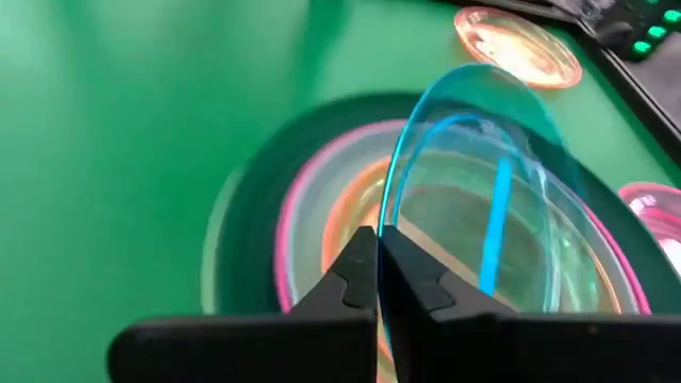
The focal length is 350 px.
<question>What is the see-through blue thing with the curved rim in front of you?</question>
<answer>It looks like a translucent blue plate or shallow dish.</answer>
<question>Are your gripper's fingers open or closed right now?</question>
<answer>Closed or nearly closed</answer>
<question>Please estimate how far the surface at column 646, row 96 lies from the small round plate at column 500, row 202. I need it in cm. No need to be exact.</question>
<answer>around 38 cm</answer>
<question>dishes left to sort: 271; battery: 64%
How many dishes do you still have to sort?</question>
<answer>I still have 271 dishes left to sort.</answer>
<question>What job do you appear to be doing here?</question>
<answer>I seem to be stacking or sorting translucent colored dishes.</answer>
